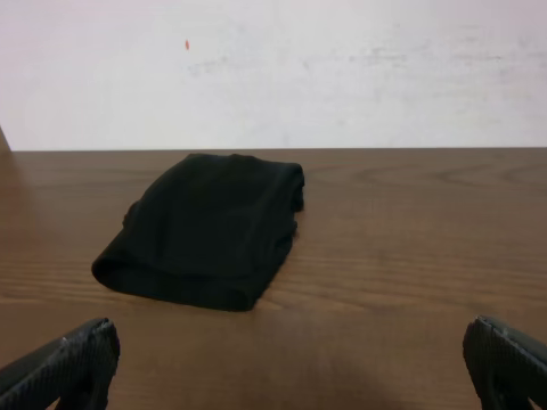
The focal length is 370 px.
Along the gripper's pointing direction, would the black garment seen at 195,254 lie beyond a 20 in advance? No
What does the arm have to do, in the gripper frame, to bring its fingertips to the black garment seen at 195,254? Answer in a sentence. Move the gripper 0.089 m left, 0.115 m down and 0.212 m forward.
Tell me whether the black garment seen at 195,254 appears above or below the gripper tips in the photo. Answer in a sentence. In the photo, the black garment seen at 195,254 is above the gripper tips.
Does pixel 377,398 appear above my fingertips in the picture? No.
